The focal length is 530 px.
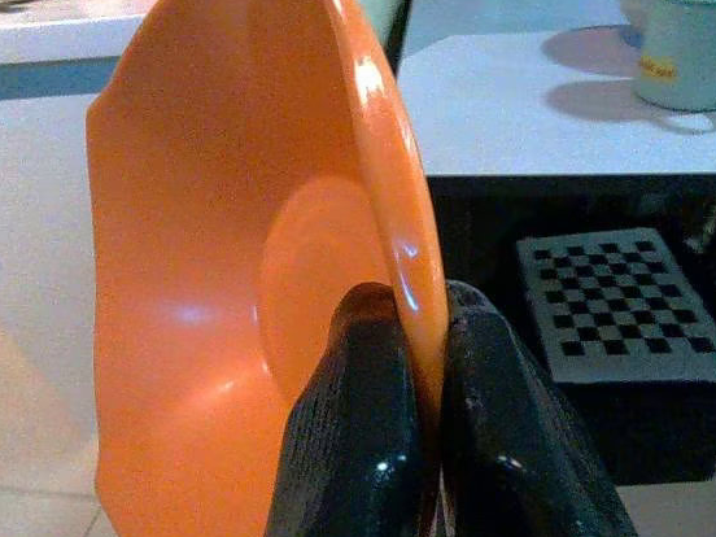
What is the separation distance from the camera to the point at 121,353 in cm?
20.6

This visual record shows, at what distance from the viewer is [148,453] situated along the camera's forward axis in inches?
7.89

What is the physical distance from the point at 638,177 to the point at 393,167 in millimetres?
326

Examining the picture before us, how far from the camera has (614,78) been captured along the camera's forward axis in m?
0.45

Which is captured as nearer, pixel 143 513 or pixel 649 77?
pixel 143 513

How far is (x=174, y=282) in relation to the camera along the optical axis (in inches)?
8.11

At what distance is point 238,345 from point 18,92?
22.24 inches

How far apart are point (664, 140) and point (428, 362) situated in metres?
0.38

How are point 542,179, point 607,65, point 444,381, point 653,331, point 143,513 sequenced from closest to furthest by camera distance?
point 444,381 < point 143,513 < point 542,179 < point 607,65 < point 653,331

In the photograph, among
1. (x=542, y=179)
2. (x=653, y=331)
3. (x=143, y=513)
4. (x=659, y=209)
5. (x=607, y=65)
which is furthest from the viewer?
(x=659, y=209)

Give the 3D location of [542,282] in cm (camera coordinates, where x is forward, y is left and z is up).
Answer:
(91.5, -32.8, -2.3)

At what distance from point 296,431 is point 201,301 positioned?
0.502ft

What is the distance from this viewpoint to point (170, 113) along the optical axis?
180 millimetres

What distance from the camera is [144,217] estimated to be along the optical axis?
20.1 centimetres

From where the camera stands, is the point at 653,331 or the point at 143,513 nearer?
the point at 143,513

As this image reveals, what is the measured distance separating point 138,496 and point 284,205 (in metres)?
0.12

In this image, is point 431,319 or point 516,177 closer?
point 431,319

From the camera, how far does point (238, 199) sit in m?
0.19

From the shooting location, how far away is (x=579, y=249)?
96.6 centimetres

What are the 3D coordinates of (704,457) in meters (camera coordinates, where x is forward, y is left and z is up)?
(0.830, -0.561, -0.305)

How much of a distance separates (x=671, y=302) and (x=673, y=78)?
1.863ft

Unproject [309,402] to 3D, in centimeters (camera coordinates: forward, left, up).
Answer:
(6.4, 0.6, -1.6)

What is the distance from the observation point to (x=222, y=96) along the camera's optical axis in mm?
166
